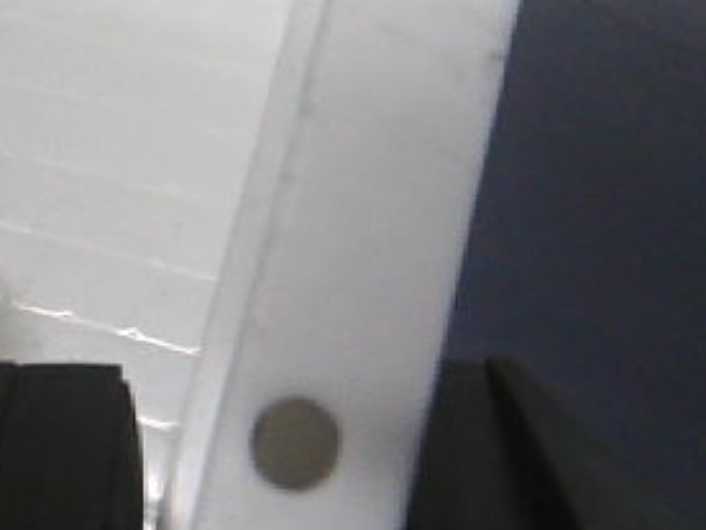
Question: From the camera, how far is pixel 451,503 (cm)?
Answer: 9.5 centimeters

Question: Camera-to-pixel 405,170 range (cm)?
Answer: 9.2 centimeters

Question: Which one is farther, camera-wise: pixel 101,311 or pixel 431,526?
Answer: pixel 101,311

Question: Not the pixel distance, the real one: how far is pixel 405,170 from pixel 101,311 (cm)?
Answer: 23.6 centimeters

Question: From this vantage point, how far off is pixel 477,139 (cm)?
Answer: 9.2 centimeters

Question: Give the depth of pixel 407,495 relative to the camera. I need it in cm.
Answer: 8.8 centimeters

